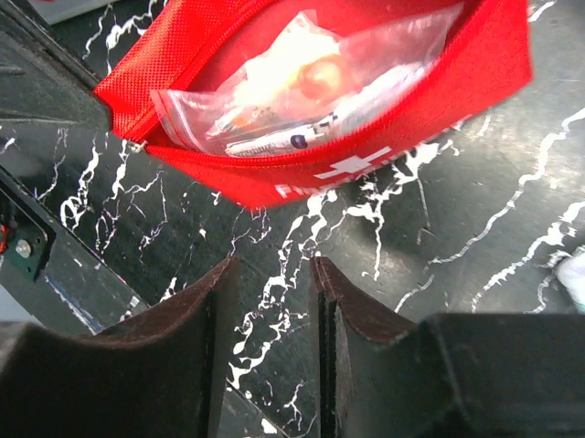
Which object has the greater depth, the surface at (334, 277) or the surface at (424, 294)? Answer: The surface at (424, 294).
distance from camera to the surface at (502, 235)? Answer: Around 21.1 centimeters.
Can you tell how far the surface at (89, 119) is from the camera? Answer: Around 15.3 centimeters.
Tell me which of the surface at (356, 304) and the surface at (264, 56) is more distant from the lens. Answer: The surface at (264, 56).
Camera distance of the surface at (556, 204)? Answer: Around 19.8 centimeters.
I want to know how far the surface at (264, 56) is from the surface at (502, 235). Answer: Around 16.8 centimeters.
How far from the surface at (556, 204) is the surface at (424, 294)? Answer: Around 9.0 centimeters.
